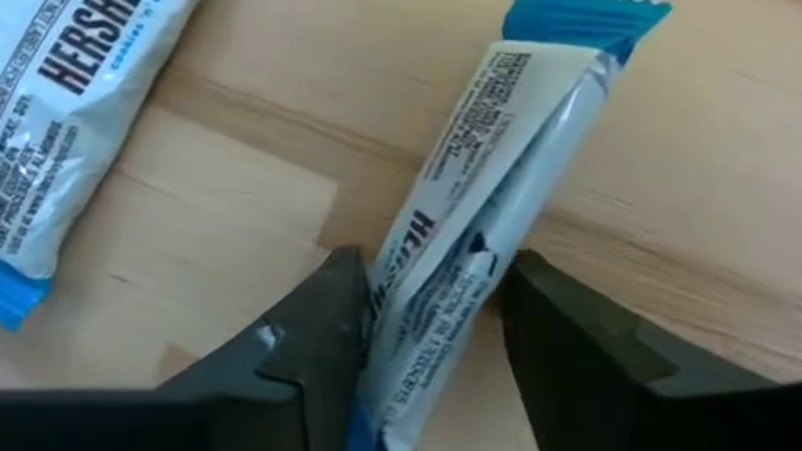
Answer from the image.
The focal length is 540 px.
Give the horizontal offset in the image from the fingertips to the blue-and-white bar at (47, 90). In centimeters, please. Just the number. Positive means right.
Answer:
-6.8
